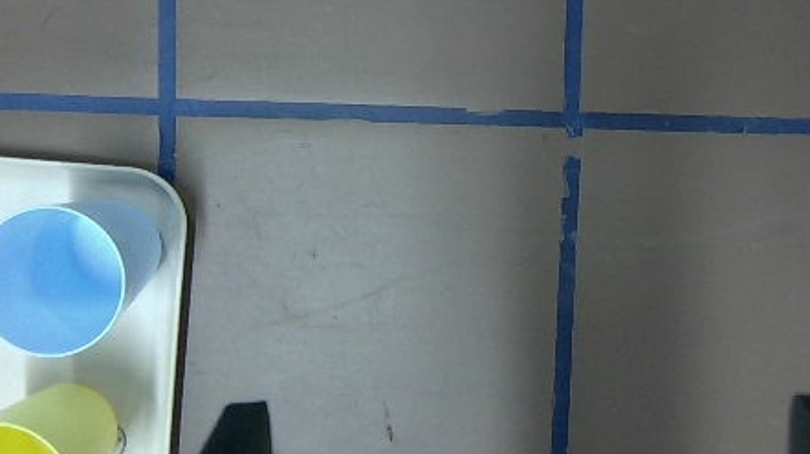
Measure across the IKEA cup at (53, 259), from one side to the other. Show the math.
Actual size ≈ 7.7 cm
Edges: (5, 222), (120, 311)
Size in pixels = √((120 - 5)² + (311 - 222)²) = 145 px
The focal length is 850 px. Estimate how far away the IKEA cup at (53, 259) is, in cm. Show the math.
Distance from the camera = focal length · actual size / size in pixels = 850 · 7.7 / 145 = 45.1 cm
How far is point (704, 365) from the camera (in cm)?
51.2
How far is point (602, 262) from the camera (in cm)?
50.8
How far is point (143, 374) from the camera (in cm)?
50.7
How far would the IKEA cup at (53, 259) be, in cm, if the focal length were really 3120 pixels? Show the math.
Distance from the camera = focal length · actual size / size in pixels = 3120 · 7.7 / 145 = 165.7 cm
